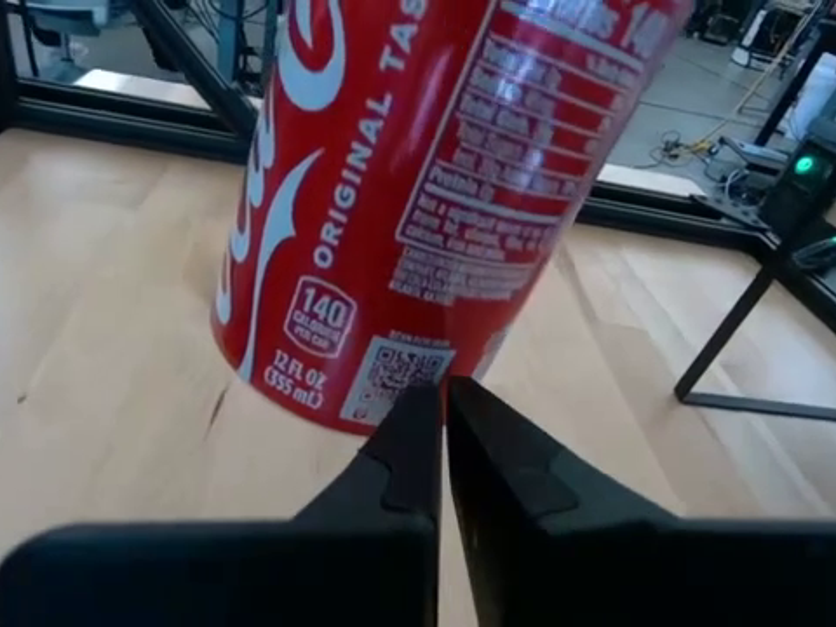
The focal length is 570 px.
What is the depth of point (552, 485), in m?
0.066
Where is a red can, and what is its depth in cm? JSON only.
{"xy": [451, 103], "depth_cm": 8.3}
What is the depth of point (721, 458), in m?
0.328
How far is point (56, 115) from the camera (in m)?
0.509
